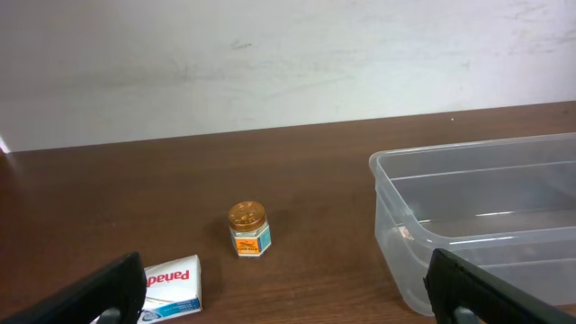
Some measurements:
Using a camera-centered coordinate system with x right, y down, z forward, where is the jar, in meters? -0.043, 0.054, 0.298
